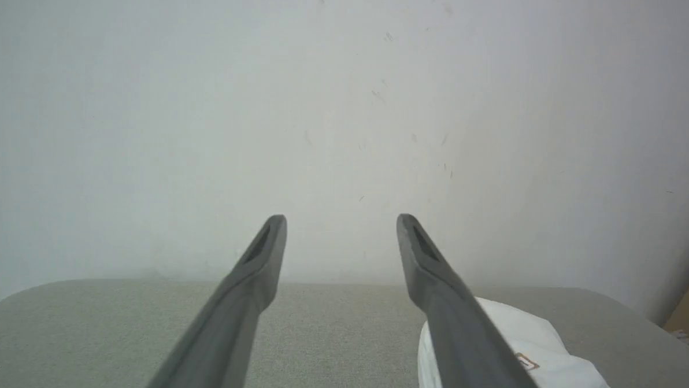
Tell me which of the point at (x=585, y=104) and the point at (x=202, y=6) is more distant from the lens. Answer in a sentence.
The point at (x=585, y=104), it's more distant.

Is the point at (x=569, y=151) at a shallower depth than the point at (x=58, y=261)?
No.

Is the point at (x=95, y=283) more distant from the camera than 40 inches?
No.

